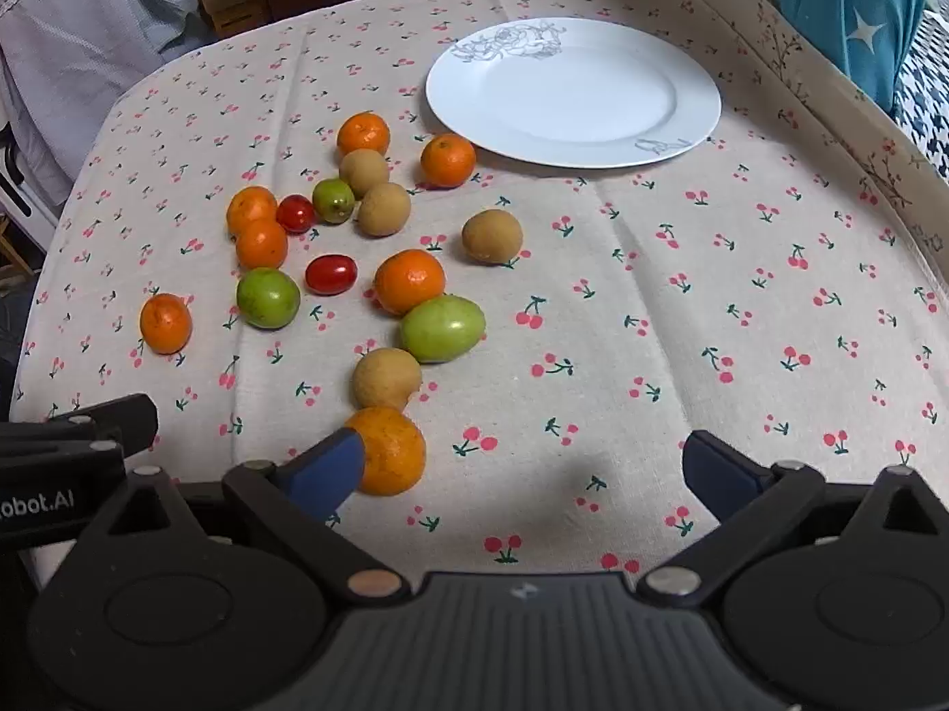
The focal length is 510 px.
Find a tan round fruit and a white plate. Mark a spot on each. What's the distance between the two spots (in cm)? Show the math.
Tan round fruit: at (489, 236), depth ≈ 23.5 cm
White plate: at (565, 92), depth ≈ 32.8 cm
Difference in the image plane ≈ 12.6 cm
Depth difference = 32.8 − 23.5 = 9.3 cm
Straight-line distance = √(difference in the image plane² + depth difference²) = √(12.6² + 9.3²) = 15.7 cm
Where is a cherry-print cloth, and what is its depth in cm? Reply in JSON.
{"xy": [789, 289], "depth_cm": 23.7}
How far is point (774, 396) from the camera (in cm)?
20.3
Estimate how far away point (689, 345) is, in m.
0.22
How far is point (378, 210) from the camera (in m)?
0.25
